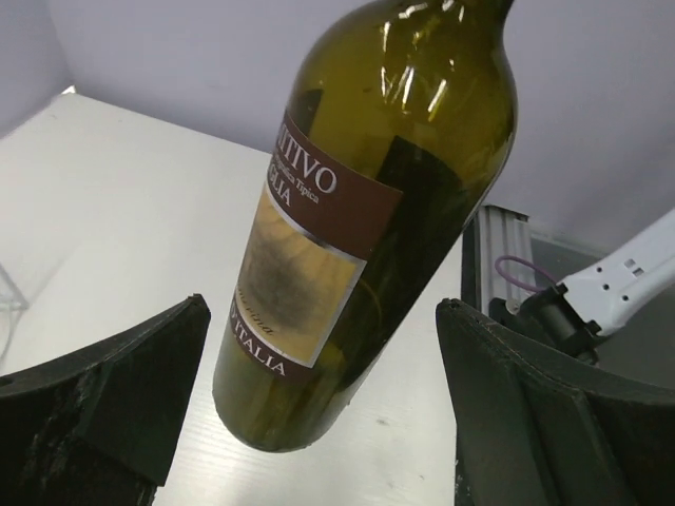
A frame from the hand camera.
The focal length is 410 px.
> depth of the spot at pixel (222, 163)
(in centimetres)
66.0cm.
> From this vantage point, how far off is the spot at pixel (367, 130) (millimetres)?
111mm.
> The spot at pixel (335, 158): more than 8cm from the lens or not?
Yep.
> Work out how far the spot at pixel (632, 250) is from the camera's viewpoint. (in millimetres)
385mm.
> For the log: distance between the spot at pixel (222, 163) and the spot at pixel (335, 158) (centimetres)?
58.8cm.
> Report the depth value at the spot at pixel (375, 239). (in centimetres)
12.5cm.
